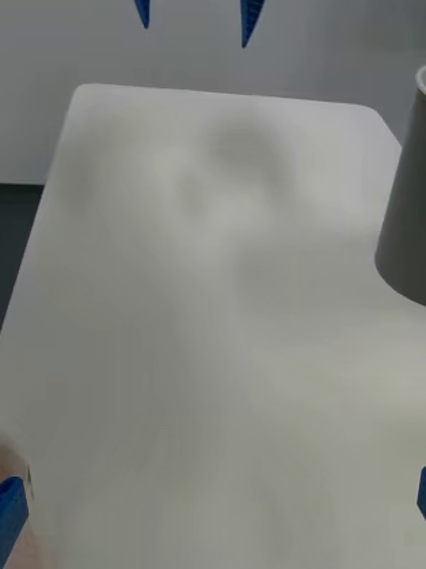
(1) Does the surface at (366, 351) lie farther from the camera than the surface at (364, 566)? Write 1 for yes and 0 for no.
Solution: 1
(2) Does the surface at (31, 141) lie farther from the camera than the surface at (231, 410)? Write 1 for yes and 0 for no.
Solution: 1
(3) Does the surface at (345, 353) lie farther from the camera than the surface at (217, 26)? Write 1 for yes and 0 for no.
Solution: 0
